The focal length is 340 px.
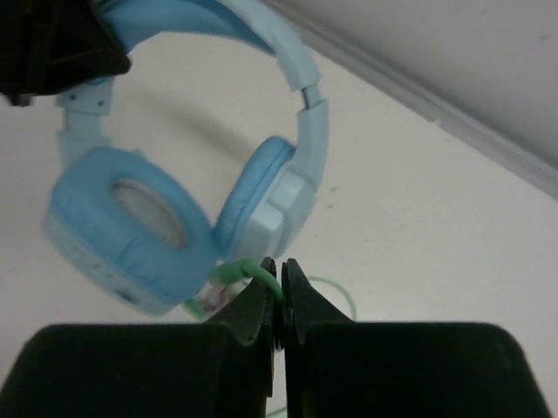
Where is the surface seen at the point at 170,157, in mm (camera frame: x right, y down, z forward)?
(-166, -85, 512)

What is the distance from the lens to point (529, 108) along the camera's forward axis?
0.481 meters

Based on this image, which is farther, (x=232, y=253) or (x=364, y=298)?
(x=364, y=298)

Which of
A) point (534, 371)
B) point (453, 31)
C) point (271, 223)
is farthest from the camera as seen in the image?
point (453, 31)

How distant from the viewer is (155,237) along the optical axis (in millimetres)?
222

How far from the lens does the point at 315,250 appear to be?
1.550 ft

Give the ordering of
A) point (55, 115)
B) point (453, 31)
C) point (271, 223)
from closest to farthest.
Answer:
point (271, 223) → point (453, 31) → point (55, 115)

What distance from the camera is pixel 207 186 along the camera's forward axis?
49.9cm

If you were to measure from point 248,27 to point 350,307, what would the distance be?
365mm

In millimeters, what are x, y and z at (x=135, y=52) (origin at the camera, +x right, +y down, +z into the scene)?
(-239, -267, 556)

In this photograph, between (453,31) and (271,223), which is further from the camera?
(453,31)

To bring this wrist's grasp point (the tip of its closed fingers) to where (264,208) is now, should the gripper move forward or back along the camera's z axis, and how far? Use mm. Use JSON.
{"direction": "forward", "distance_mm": 82}

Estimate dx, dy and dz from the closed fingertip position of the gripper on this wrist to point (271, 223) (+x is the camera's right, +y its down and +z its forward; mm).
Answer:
(-4, -17, 81)

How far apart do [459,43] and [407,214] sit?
25.4 cm

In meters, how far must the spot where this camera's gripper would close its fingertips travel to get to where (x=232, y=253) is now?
0.101

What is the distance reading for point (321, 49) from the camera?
56.5cm

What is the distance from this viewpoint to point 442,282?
18.03 inches

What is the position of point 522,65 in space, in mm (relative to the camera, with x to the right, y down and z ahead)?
(321, -196, 442)

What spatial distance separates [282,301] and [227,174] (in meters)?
0.425

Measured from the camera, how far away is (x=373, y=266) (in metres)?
0.465

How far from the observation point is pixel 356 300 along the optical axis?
455 mm

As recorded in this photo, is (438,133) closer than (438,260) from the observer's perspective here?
No

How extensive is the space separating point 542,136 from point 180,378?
2.081 feet

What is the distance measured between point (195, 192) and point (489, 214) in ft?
1.395

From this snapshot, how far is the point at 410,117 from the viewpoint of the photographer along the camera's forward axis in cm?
52.1

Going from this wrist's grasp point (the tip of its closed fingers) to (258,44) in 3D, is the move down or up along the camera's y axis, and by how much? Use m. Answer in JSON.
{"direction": "up", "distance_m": 0.126}

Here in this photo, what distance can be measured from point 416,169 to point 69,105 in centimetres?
43.8
